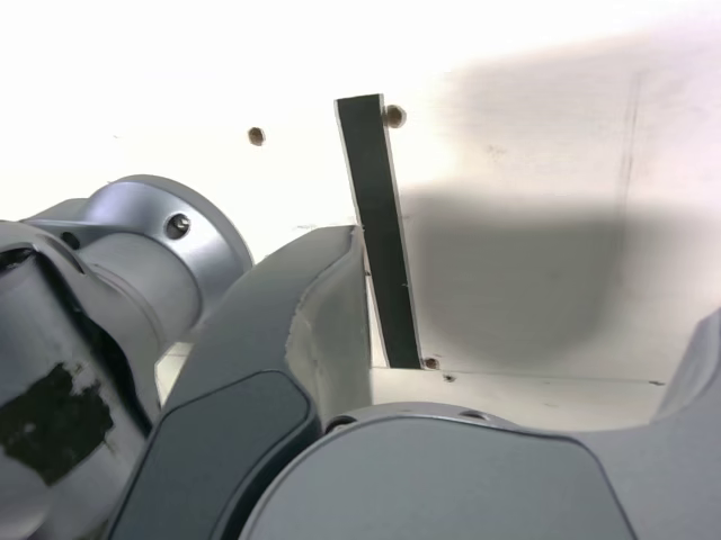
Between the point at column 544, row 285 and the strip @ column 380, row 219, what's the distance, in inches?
3 in.
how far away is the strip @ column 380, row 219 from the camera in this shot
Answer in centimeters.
21 cm.
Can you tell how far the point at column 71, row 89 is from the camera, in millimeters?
211 mm.
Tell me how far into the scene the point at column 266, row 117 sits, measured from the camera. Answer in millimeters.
194 mm.
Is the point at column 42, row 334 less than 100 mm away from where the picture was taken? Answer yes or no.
No.
